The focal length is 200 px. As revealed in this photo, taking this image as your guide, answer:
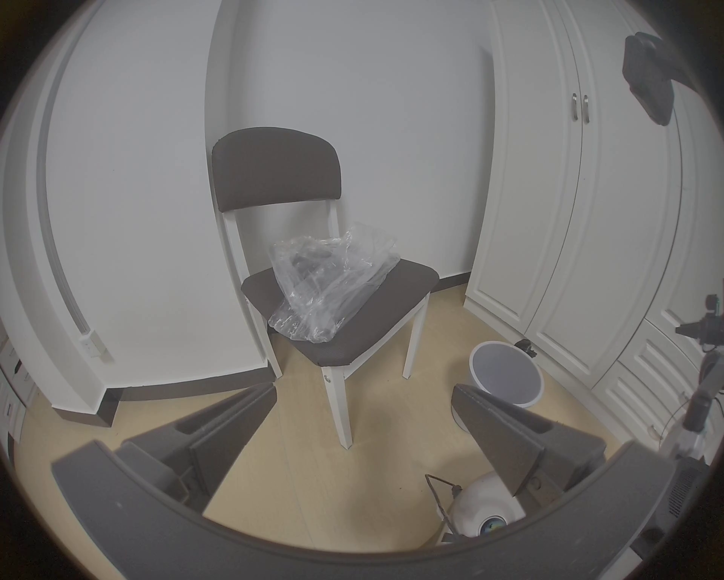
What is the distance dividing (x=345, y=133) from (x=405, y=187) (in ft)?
1.16

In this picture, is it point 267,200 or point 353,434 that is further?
point 353,434

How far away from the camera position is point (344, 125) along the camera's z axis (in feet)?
1.95

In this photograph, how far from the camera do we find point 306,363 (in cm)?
76.3

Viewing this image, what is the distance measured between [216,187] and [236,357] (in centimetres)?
51.8

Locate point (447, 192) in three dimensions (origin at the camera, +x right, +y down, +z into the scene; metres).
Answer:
(0.454, -0.519, 0.909)

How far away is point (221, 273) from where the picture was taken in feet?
1.44

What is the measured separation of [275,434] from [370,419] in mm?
308

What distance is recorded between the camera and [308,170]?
0.48 m

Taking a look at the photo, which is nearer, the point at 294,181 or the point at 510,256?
the point at 294,181

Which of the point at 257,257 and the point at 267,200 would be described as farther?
the point at 257,257

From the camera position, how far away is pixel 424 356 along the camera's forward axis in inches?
31.00

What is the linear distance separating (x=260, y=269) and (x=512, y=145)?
1180 millimetres

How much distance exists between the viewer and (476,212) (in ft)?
3.47

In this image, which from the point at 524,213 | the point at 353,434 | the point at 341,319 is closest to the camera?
the point at 341,319

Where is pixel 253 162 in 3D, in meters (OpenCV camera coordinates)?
(-0.248, -0.296, 0.364)

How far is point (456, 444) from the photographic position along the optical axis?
0.46m

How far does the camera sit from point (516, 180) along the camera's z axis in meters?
0.61

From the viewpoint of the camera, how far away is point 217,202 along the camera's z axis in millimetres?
375

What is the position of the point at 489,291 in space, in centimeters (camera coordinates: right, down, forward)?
(65.8, 0.4, 88.9)

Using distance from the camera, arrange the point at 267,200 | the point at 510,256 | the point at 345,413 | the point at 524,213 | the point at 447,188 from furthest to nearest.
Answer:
the point at 447,188 → the point at 510,256 → the point at 524,213 → the point at 267,200 → the point at 345,413

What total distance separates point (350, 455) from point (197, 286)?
636mm

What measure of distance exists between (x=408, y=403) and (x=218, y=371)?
2.234 feet
